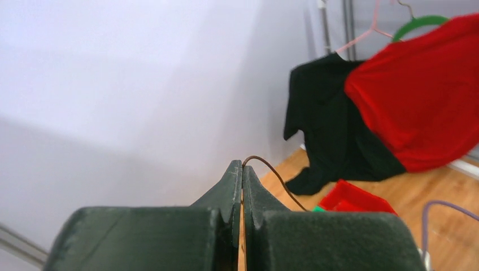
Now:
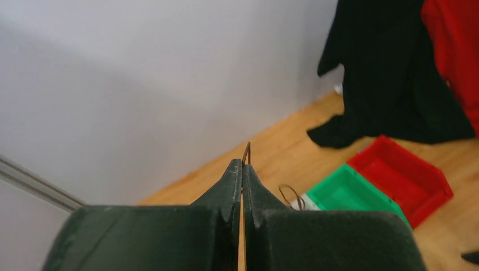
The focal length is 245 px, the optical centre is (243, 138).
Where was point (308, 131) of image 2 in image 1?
[286, 183]
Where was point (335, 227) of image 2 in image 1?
on the gripper
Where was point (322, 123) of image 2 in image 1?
[295, 176]
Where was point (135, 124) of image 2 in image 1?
[142, 196]
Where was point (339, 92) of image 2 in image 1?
[304, 149]
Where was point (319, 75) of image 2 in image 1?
[286, 139]
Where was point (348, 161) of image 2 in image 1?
[318, 204]
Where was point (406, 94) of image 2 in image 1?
[353, 145]
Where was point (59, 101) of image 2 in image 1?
[82, 184]
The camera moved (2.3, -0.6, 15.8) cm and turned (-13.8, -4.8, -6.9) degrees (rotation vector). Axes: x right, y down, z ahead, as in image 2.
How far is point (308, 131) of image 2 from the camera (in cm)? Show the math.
Match in image 1: (286, 183)
Lens distortion: small
Without the rotation = (286, 183) rotated by (13.8, 4.8, 6.9) degrees = (304, 130)
Shift in x = 304 - 308 = -4 px, too small to triangulate
Estimated depth ≈ 75.0 cm
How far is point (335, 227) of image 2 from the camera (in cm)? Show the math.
Match in image 1: it moves with the camera, so can't triangulate
Estimated depth ≈ 3.3 cm
